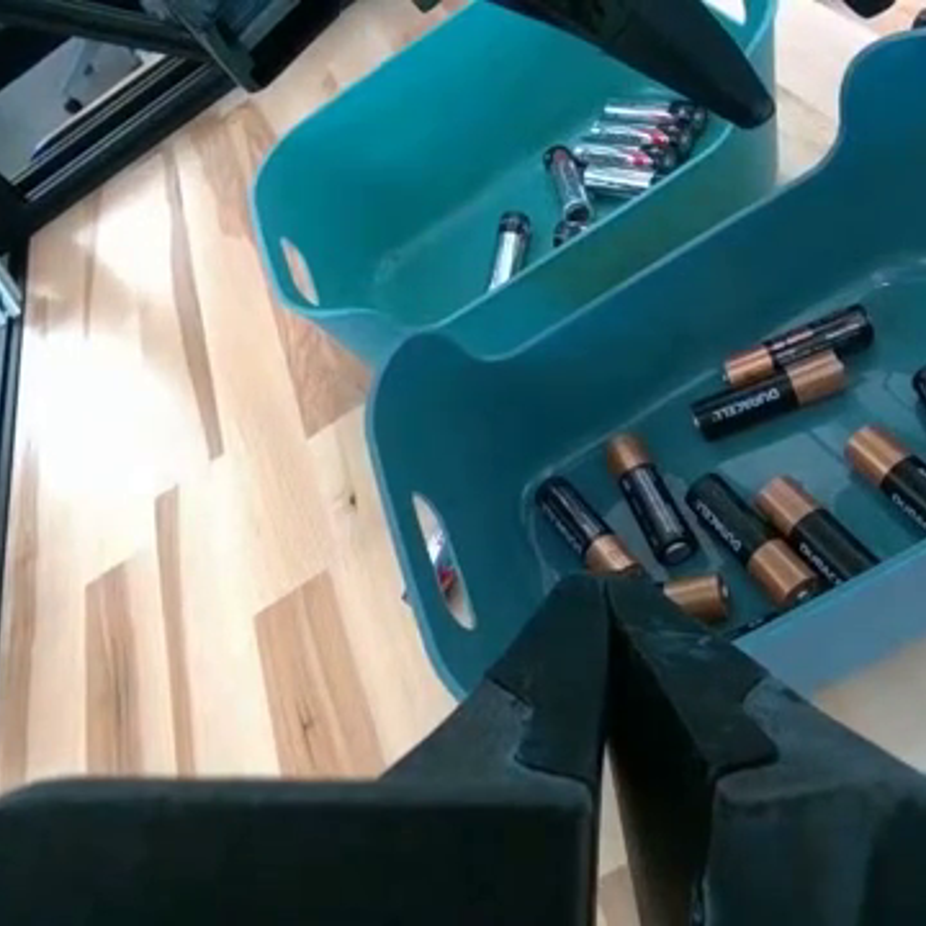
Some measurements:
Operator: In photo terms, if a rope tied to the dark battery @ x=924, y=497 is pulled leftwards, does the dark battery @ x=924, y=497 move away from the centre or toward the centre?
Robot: toward the centre
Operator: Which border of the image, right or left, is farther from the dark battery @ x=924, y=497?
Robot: left
